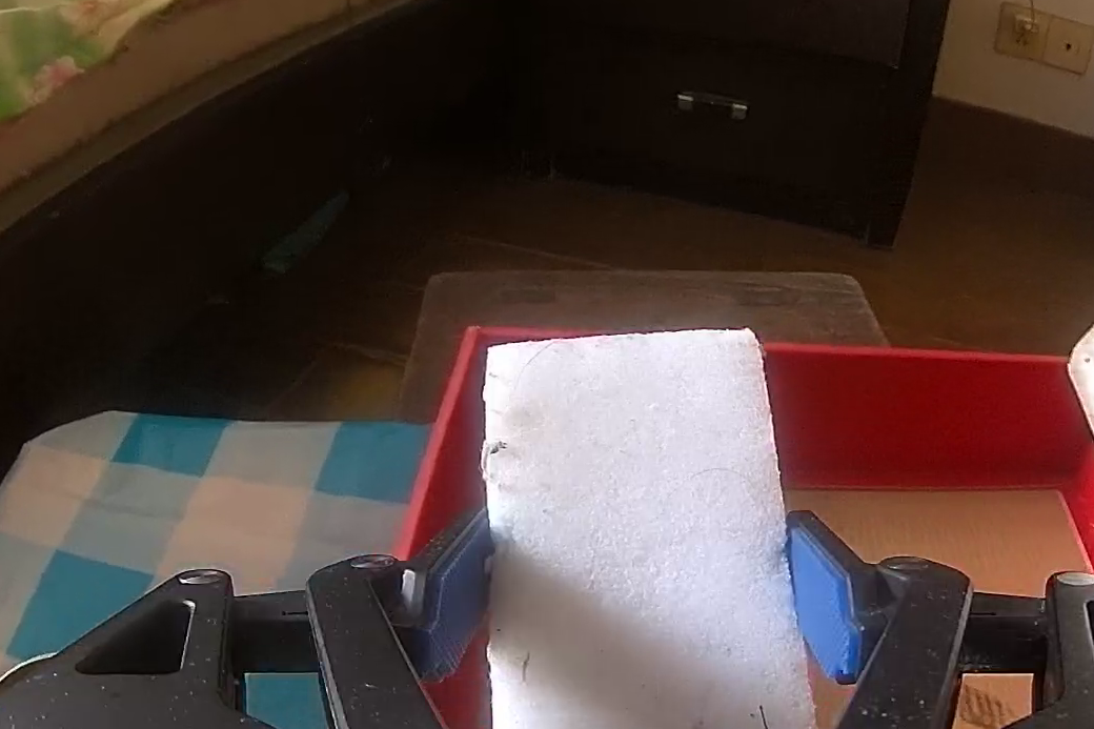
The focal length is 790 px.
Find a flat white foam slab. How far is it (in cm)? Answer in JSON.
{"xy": [635, 519], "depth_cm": 13.2}
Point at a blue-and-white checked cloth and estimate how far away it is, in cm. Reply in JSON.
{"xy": [152, 477], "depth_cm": 29.9}
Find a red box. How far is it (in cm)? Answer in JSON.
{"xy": [919, 398], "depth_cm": 30.2}
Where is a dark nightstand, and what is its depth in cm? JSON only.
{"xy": [730, 24], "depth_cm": 88.9}
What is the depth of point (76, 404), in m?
0.442
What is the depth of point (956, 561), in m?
0.293
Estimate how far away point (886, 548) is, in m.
0.297
